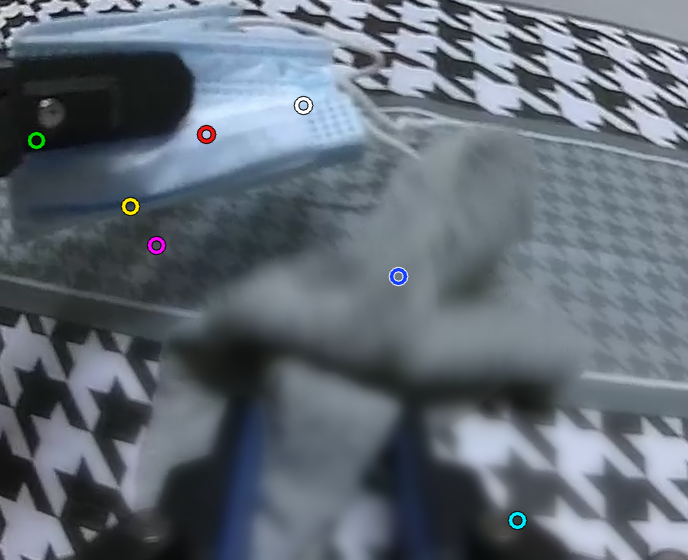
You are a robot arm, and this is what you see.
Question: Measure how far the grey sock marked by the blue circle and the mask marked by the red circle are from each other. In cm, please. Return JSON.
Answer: {"answer_cm": 5.1}

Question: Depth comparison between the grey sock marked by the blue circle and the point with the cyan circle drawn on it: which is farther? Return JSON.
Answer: {"answer": "grey sock marked by the blue circle"}

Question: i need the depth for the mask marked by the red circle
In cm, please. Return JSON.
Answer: {"answer_cm": 12.1}

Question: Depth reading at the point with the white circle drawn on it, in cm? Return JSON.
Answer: {"answer_cm": 13.3}

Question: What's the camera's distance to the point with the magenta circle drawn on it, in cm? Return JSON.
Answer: {"answer_cm": 16.7}

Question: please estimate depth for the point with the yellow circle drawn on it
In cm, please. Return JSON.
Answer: {"answer_cm": 11.9}

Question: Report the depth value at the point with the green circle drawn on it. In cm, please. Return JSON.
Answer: {"answer_cm": 9.0}

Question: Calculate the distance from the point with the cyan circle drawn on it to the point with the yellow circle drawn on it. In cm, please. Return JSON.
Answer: {"answer_cm": 9.7}

